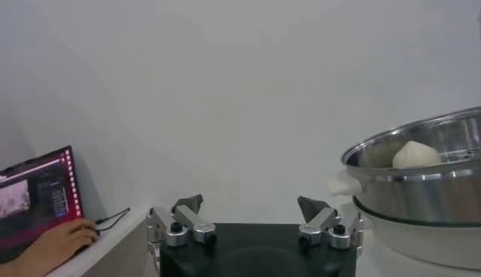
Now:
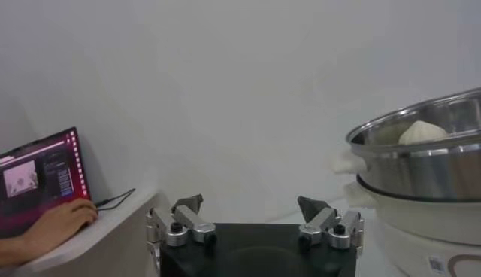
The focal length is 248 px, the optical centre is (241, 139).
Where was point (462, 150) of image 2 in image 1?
[455, 175]
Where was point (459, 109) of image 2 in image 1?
[449, 129]
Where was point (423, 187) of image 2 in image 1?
[418, 211]
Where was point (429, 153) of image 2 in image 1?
[423, 178]
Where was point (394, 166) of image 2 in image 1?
[389, 189]
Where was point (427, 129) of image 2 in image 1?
[419, 149]
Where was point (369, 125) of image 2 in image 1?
[363, 145]
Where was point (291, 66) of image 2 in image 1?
[286, 86]
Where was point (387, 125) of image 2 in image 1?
[380, 145]
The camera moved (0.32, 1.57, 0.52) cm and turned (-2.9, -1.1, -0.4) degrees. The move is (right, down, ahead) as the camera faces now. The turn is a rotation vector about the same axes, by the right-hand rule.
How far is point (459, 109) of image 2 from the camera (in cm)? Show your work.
Match in image 1: (449, 129)
Lens distortion: small
Corrected for the turn = (449, 129) rotated by (2.9, 1.1, 0.4) degrees = (458, 118)
Parallax in y = 118 - 109 = 9 px, too small to triangulate
Depth ≈ 44.7 cm
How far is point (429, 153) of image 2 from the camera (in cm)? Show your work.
Match in image 1: (423, 178)
Lens distortion: small
Corrected for the turn = (423, 178) rotated by (2.9, 1.1, 0.4) degrees = (429, 167)
Parallax in y = 167 - 153 = 14 px
Pixels from centre = 167 - 139 = 28 px
Depth = (focal length · move down - pixels from centre · move ahead) / parallax = (248 · 1.57 - 28 · 0.52) / 14 = (389.36 - 14.56) / 14 = 374.8 / 14 = 26.8 cm
